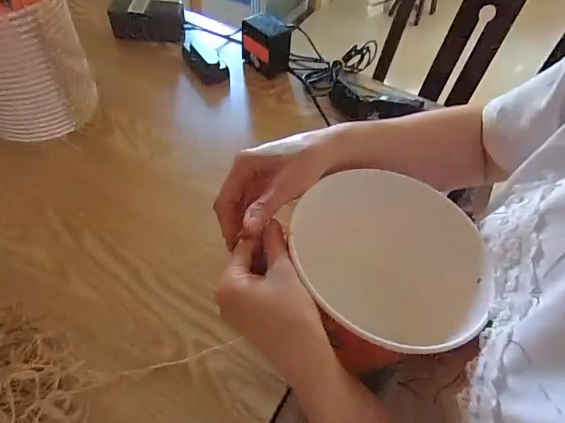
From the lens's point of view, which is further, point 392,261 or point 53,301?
point 392,261

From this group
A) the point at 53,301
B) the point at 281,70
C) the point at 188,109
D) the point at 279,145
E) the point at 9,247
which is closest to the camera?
the point at 279,145

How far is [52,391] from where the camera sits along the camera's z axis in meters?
0.305

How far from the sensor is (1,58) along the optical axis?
1.436 ft

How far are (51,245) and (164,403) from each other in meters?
0.229

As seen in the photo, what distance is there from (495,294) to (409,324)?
19.4 centimetres

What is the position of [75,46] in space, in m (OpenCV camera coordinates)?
(-0.277, -0.217, 0.492)

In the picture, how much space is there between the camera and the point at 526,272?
0.264 m

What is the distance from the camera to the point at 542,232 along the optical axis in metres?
0.266

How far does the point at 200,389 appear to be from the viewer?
33.8cm

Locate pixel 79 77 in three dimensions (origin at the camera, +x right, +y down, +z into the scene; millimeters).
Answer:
(-282, -182, 509)

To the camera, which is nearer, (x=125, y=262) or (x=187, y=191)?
(x=125, y=262)

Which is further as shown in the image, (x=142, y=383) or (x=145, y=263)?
(x=145, y=263)

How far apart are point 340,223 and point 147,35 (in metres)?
0.503

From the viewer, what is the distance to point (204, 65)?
0.627 metres

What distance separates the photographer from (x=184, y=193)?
48.4 centimetres

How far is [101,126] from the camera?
0.541m

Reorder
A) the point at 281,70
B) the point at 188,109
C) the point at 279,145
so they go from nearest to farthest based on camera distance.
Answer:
the point at 279,145, the point at 188,109, the point at 281,70

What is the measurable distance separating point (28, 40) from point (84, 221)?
0.728ft

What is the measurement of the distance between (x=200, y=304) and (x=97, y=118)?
34.2 centimetres

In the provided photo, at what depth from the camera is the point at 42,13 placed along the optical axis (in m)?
0.431

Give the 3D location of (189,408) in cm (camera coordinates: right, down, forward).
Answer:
(-8.7, 18.4, 32.8)

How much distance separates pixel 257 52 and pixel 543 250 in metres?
0.537
